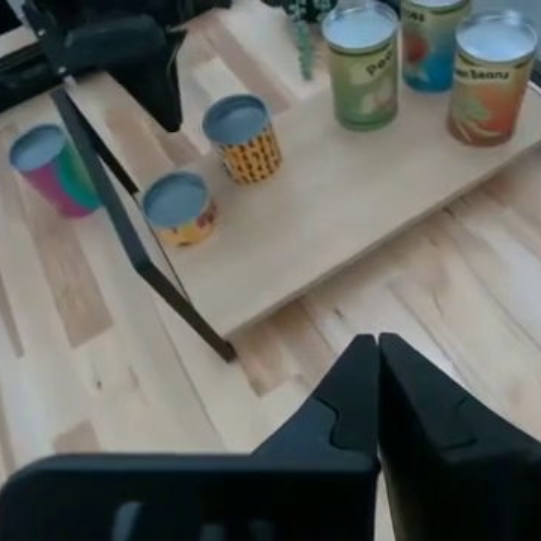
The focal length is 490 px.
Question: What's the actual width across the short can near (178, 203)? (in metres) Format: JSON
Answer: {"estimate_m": 0.060}

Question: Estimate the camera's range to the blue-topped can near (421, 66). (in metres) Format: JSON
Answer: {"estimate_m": 0.492}

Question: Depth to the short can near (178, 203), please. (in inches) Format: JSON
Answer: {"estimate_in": 17.8}

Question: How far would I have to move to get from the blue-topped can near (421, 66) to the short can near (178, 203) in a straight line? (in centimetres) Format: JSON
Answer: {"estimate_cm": 27.7}

